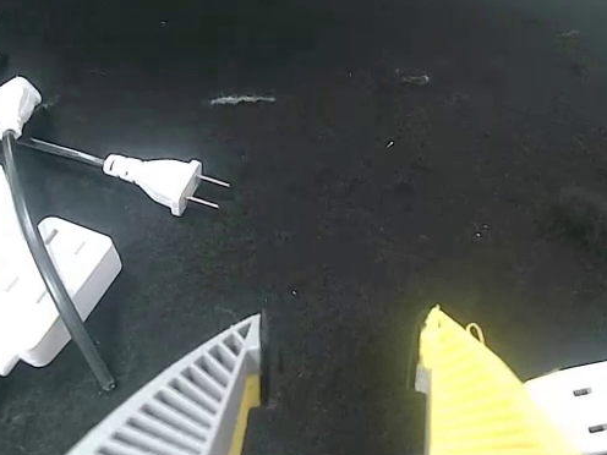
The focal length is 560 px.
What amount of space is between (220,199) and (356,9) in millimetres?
169

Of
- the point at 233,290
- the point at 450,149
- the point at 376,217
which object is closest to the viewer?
the point at 233,290

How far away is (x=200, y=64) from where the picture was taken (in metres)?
0.298

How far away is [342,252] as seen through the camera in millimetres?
230

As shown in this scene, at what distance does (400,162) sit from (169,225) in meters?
0.111

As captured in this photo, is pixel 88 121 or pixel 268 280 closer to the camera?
pixel 268 280

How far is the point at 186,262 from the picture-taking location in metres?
0.223

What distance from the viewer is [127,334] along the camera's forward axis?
20.3 cm

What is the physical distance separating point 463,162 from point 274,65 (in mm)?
113

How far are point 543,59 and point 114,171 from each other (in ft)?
0.800

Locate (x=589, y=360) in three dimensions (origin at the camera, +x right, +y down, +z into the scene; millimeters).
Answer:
(108, 50, 207)

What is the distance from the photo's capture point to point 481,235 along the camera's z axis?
24.0 centimetres

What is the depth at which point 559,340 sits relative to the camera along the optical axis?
0.212 meters

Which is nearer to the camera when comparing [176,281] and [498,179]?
[176,281]

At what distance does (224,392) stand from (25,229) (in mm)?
127

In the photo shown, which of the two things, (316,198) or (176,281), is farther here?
(316,198)

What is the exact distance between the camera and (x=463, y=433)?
8.2 cm

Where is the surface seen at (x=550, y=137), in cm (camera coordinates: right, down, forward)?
(12.5, -4.6, 28.0)

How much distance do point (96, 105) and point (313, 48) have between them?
0.120m

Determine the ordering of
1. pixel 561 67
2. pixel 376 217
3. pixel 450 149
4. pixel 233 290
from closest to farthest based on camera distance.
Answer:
pixel 233 290 < pixel 376 217 < pixel 450 149 < pixel 561 67

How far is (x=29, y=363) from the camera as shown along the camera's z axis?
7.35 inches

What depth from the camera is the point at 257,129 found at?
0.890 ft

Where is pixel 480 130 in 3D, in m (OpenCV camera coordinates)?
(0.090, -0.049, 0.281)
